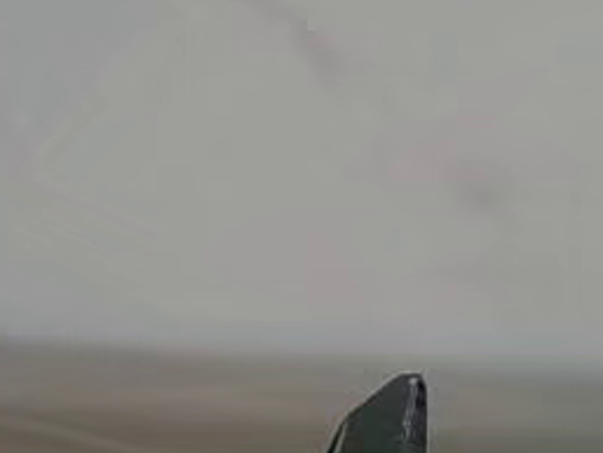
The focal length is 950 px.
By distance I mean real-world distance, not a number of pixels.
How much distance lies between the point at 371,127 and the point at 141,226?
146mm

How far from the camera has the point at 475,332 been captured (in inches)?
18.77

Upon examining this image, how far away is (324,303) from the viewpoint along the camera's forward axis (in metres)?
0.49

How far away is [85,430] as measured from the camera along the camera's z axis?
0.52 metres

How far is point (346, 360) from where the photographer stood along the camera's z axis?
0.48m

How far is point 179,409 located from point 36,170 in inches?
6.39

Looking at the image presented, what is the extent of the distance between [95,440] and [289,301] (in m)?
0.13

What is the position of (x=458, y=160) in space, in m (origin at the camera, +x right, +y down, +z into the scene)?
(0.092, -0.039, 0.554)

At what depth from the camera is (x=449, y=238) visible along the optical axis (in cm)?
51.7

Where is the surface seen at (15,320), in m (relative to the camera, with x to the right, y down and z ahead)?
(-0.139, 0.047, 0.497)

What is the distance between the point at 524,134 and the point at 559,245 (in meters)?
0.09

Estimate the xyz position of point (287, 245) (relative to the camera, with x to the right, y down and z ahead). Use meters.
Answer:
(-0.006, 0.010, 0.518)

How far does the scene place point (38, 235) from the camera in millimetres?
528

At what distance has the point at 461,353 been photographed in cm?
47.0

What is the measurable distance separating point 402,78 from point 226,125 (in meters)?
0.11

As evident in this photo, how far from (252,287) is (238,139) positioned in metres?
0.11

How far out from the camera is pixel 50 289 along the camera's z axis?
0.51m

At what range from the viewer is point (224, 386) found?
0.49m
